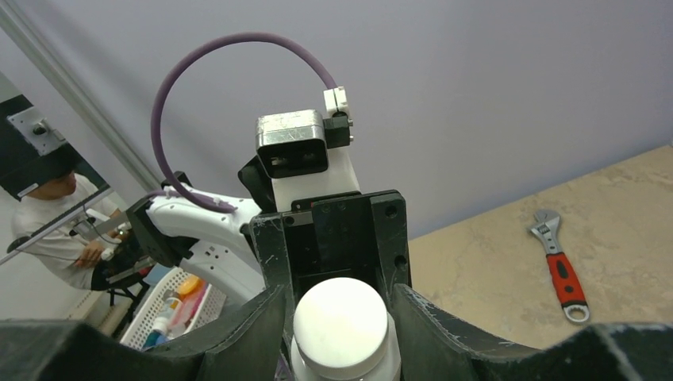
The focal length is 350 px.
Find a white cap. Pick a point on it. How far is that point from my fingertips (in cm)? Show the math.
Where the fingertips would meet: pixel (337, 280), depth ≈ 14.6 cm
White cap: pixel (340, 313), depth ≈ 14.3 cm
Ahead = object depth − fingertip depth = 14.3 − 14.6 = -0.3 cm
Right of the fingertips ≈ 0.1 cm
Down from the fingertips ≈ 1.3 cm
Total distance = √(ahead² + right² + down²) = √((-0.3)² + 0.1² + 1.3²) = 1.3 cm
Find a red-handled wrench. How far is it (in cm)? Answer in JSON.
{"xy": [564, 277], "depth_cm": 55.4}
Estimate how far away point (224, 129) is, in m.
0.709
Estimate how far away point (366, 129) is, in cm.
70.7
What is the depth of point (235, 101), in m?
0.679
